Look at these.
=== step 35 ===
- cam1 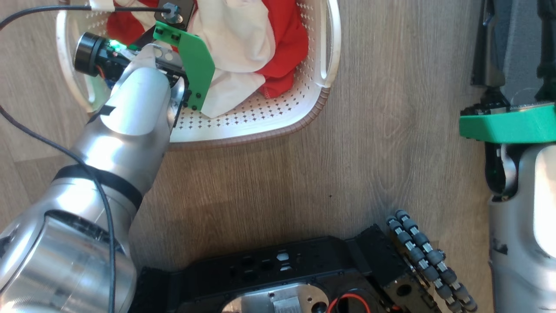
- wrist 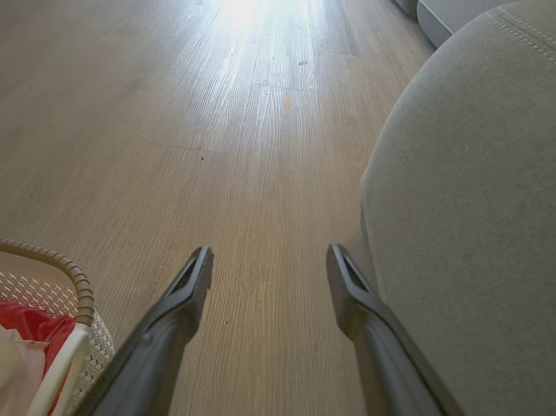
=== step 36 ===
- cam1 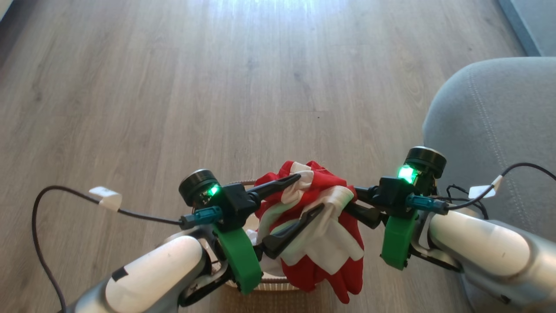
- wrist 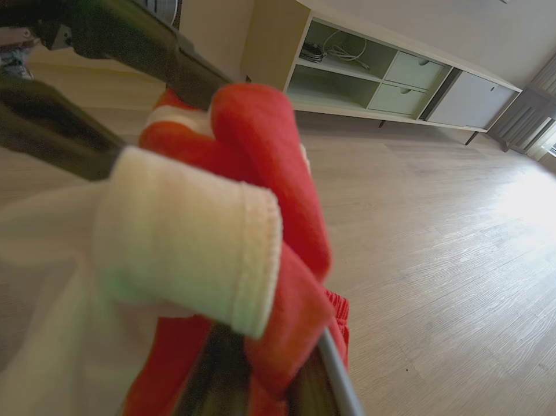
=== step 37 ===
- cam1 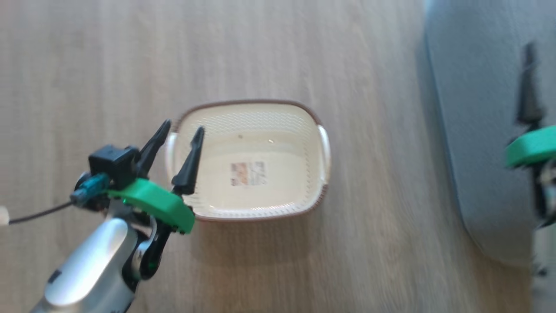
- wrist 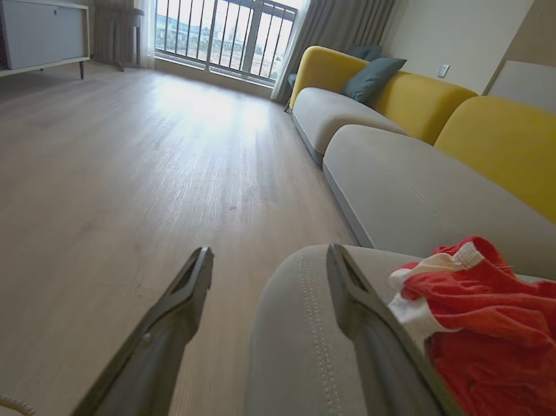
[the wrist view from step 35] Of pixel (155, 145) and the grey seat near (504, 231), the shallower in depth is the grey seat near (504, 231).
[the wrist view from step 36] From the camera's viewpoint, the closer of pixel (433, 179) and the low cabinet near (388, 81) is the low cabinet near (388, 81).
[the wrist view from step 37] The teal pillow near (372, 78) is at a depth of 2.27 metres.
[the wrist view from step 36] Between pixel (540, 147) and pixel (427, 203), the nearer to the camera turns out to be pixel (427, 203).
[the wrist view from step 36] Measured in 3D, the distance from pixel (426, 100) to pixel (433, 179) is 0.46 metres.
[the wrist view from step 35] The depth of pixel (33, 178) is 0.48 metres.
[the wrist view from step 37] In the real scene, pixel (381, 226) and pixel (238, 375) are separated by 0.61 metres, point to point.
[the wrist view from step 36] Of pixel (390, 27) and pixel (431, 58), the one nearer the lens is pixel (431, 58).
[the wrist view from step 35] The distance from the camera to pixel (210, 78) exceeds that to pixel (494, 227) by 0.58 metres.
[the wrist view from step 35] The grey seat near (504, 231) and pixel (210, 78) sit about 0.76 metres from each other.
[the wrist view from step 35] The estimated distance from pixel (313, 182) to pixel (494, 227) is 0.38 metres.
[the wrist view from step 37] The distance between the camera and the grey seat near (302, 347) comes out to 0.34 metres.
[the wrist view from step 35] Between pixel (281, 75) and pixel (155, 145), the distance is 0.44 metres.
